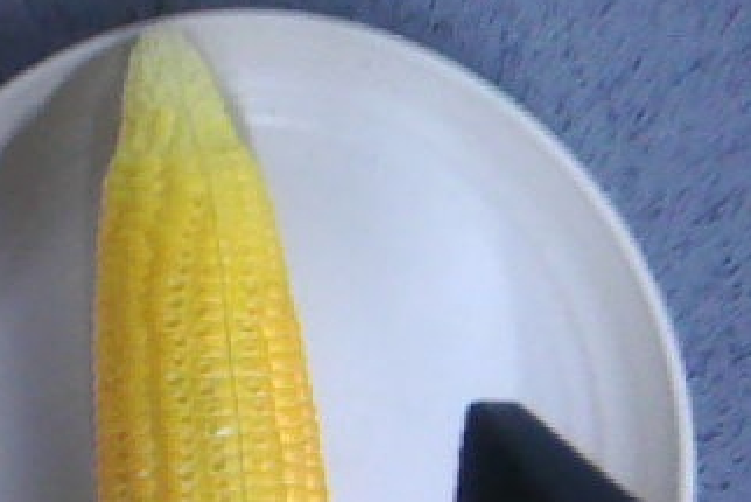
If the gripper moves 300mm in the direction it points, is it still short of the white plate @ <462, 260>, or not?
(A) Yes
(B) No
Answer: (B) No
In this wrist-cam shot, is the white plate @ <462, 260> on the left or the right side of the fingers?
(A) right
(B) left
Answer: (A) right
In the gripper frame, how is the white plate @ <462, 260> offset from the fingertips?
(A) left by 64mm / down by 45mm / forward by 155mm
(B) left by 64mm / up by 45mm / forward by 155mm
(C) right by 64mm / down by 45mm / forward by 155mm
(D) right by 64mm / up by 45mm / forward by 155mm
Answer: (C) right by 64mm / down by 45mm / forward by 155mm
